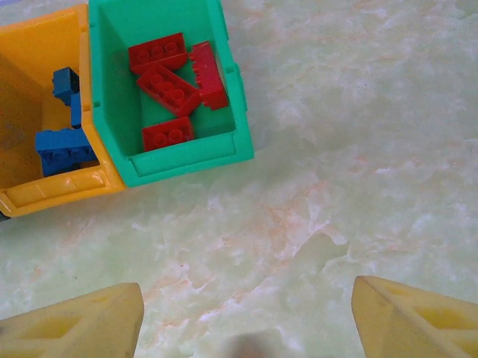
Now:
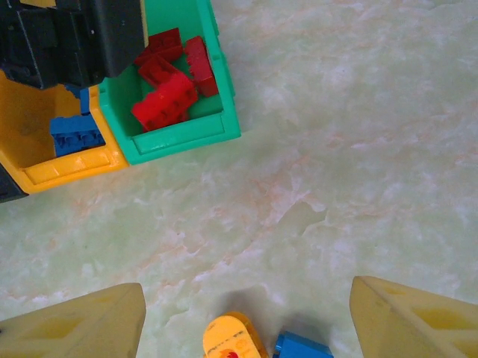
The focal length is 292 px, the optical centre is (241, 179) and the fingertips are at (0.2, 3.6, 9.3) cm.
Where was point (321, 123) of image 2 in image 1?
[342, 143]
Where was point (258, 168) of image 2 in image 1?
[272, 193]
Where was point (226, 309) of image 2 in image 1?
[236, 355]
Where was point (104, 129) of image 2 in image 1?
[98, 147]
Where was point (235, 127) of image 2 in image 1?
[248, 148]
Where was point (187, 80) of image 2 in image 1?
[193, 92]
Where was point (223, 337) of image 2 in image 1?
out of view
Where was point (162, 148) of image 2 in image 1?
[164, 169]
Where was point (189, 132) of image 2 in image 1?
[195, 152]
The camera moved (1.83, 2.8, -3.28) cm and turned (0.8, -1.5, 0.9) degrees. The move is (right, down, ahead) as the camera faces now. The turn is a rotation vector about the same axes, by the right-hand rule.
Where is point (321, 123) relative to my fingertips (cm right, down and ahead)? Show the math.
Same point in image 1: (342, 143)
Lens distortion: small
With the camera's turn undone = (342, 143) rotated by (-0.8, 1.5, -0.9) degrees = (350, 145)
Disparity in x = 350 - 321 = 29 px
Pixels from centre = 350 - 241 = 109 px
Depth = (focal length · move right - pixels from centre · move ahead) / disparity = (292 · 1.83 - 109 · (-3.28)) / 29 = (534.36 - (-357.52)) / 29 = 891.88 / 29 = 30.8 cm
Right of the camera = (x - centre x) · depth / focal length = (321 - 241) · 30.8 / 292 = 8.4 cm
Down from the camera = (y - centre y) · depth / focal length = (123 - 179) · 30.8 / 292 = -5.9 cm
From the fingertips = (right, down, depth) - fingertips = (8.4, -5.9, 30.8) - (0.2, 3.6, 9.3) = (8.2, -9.5, 21.5) cm
Between the fingers? no
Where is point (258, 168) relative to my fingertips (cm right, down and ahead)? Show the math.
Same point in image 1: (272, 193)
Lens distortion: small
With the camera's turn undone = (272, 193) rotated by (-0.8, 1.5, -0.9) degrees = (280, 197)
Disparity in y = 197 - 168 = 29 px
Pixels from centre = 197 - 179 = 18 px
Depth = (focal length · move down - pixels from centre · move ahead) / disparity = (292 · 2.8 - 18 · (-3.28)) / 29 = (817.6 - (-59.04)) / 29 = 876.64 / 29 = 30.2 cm
Right of the camera = (x - centre x) · depth / focal length = (258 - 241) · 30.2 / 292 = 1.8 cm
Down from the camera = (y - centre y) · depth / focal length = (168 - 179) · 30.2 / 292 = -1.1 cm
From the fingertips = (right, down, depth) - fingertips = (1.8, -1.1, 30.2) - (0.2, 3.6, 9.3) = (1.6, -4.7, 20.9) cm
Between the fingers? no
